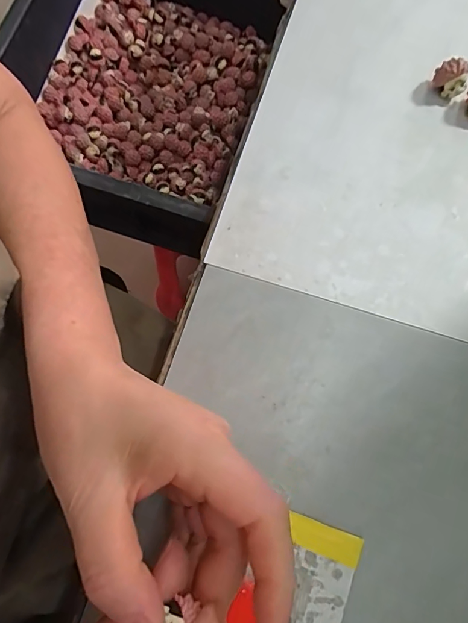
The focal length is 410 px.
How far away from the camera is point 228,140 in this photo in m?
0.58

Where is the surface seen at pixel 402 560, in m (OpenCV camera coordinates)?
(0.087, 0.130, 0.201)

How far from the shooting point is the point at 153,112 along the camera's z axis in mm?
610

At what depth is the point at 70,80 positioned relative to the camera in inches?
24.72

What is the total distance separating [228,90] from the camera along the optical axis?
0.61m

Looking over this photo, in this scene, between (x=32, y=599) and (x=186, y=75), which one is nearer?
(x=32, y=599)

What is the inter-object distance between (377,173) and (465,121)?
74 millimetres

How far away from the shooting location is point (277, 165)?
272 mm

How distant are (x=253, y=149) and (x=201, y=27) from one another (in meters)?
0.51

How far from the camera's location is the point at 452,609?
0.19m

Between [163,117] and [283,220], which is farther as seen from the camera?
[163,117]

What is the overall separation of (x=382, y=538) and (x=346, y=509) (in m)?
0.02

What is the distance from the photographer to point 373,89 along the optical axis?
0.941 feet

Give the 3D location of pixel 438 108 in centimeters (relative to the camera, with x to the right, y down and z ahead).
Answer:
(13.7, -13.3, 28.8)

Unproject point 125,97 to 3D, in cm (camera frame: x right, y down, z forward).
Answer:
(-15.4, -29.8, 61.3)

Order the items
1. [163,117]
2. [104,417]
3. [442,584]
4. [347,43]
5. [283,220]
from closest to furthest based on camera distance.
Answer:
1. [104,417]
2. [442,584]
3. [283,220]
4. [347,43]
5. [163,117]

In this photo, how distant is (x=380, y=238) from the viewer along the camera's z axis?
0.26 metres

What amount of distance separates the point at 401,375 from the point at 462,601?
0.12 m

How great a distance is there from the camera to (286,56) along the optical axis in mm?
302

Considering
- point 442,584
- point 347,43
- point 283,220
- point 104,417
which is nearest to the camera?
point 104,417

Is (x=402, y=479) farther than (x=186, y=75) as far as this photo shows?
No

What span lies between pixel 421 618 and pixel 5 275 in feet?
0.89

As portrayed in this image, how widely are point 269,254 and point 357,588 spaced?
188 millimetres
